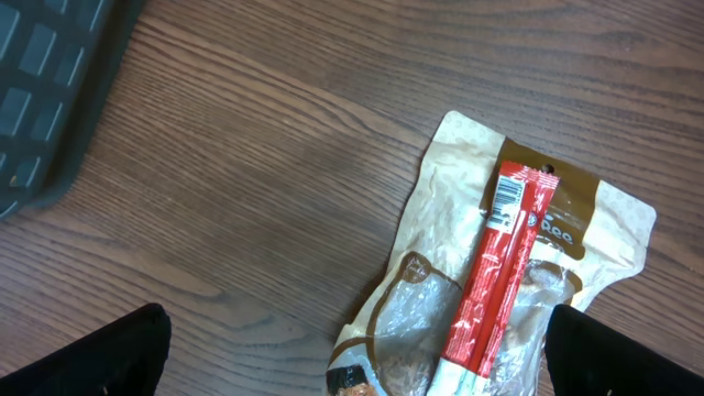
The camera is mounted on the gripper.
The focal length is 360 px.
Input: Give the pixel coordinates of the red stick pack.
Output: (x=495, y=287)
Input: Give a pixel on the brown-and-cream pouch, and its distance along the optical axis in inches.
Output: (x=440, y=209), 9 in
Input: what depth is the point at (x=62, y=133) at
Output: around 9 in
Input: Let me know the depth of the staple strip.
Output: no staple strip in view
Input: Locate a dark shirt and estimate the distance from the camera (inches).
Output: dark shirt not visible
